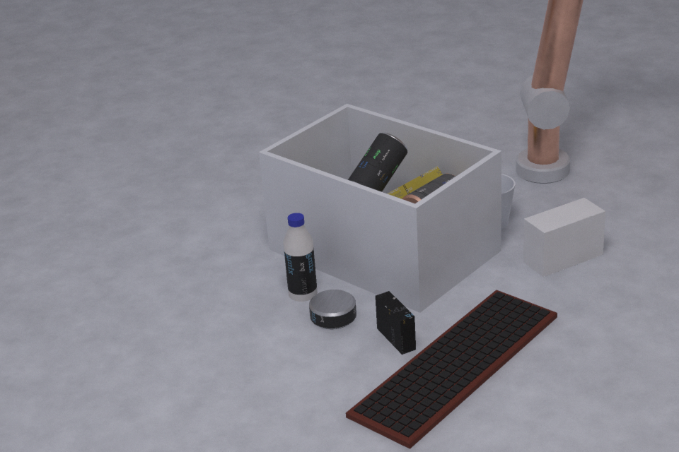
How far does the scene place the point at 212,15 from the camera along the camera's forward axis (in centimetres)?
359.6

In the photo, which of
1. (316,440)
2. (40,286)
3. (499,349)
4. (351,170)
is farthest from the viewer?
(351,170)

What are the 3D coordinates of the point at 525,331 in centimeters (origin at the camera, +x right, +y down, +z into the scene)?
(32.3, 18.4, 211.3)

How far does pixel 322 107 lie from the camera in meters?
2.996

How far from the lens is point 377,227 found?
86.15 inches

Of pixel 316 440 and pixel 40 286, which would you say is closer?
pixel 316 440

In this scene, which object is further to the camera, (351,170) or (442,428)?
(351,170)

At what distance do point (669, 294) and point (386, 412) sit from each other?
0.613 metres

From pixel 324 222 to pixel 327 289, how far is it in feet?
0.419

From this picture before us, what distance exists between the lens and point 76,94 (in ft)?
10.376

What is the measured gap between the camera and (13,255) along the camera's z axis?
8.134ft

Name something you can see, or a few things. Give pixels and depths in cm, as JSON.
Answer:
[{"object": "can", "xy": [332, 309], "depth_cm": 217.6}, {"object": "bottle", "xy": [299, 260], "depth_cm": 222.1}]

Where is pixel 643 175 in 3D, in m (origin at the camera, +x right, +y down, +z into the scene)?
(0.650, -0.108, 2.599)

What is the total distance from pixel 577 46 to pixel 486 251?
3.572 ft

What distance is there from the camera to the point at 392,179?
247.7 cm

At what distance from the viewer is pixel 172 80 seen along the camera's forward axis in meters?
3.202

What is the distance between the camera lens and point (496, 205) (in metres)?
2.308

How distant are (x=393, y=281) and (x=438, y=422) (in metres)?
0.360
